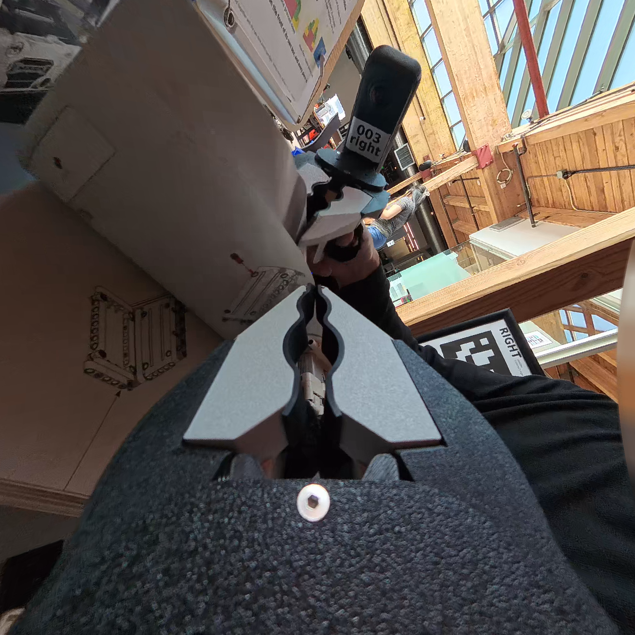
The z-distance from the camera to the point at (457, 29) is 402.3 cm.
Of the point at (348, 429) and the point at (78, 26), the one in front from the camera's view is the point at (348, 429).
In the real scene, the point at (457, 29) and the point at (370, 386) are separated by 624.7 cm, point to point.
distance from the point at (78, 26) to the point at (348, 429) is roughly 23.4 cm
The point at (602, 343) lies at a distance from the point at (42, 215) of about 302.1 cm.
